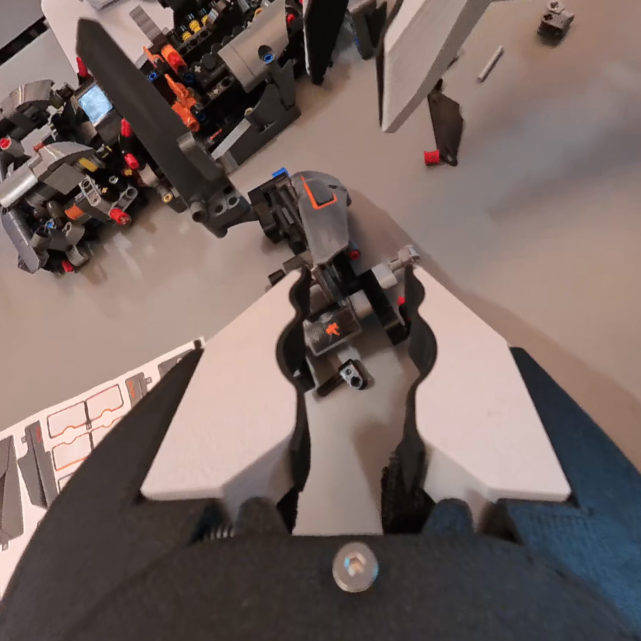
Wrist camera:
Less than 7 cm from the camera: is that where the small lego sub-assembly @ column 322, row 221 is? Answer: no
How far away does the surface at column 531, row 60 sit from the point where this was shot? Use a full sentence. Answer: From the lens, the surface at column 531, row 60 is about 19.4 cm away.
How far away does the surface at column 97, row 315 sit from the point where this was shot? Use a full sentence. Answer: By my estimate, the surface at column 97, row 315 is 24.7 cm from the camera.
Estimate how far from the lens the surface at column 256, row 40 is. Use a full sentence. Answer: The distance between the lens and the surface at column 256, row 40 is 19.7 cm.
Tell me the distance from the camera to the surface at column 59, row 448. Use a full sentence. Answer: The surface at column 59, row 448 appears at a camera distance of 23.2 cm.
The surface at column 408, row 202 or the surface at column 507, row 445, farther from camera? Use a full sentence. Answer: Between the surface at column 408, row 202 and the surface at column 507, row 445, the greater distance from the camera belongs to the surface at column 408, row 202.
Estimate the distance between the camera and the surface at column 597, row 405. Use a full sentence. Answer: The surface at column 597, row 405 appears at a camera distance of 15.0 cm.
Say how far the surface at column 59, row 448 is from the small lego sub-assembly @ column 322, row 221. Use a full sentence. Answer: distance from the surface at column 59, row 448 to the small lego sub-assembly @ column 322, row 221 is roughly 20.3 cm
